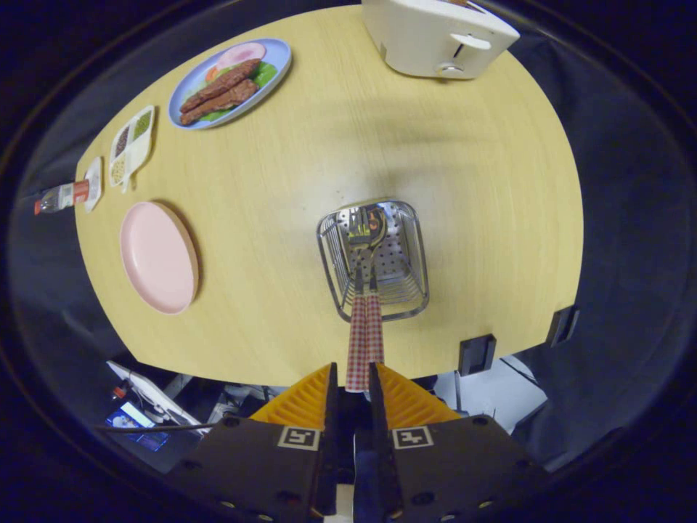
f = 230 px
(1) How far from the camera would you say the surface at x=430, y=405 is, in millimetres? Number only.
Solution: 81
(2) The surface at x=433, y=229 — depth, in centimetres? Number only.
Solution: 26.4
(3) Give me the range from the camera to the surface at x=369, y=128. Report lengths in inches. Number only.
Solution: 9.0
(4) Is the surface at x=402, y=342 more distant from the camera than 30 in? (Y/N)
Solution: N
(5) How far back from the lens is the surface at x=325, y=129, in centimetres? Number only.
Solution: 23.2
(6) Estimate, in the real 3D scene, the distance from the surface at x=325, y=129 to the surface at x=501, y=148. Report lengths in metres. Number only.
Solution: 0.225
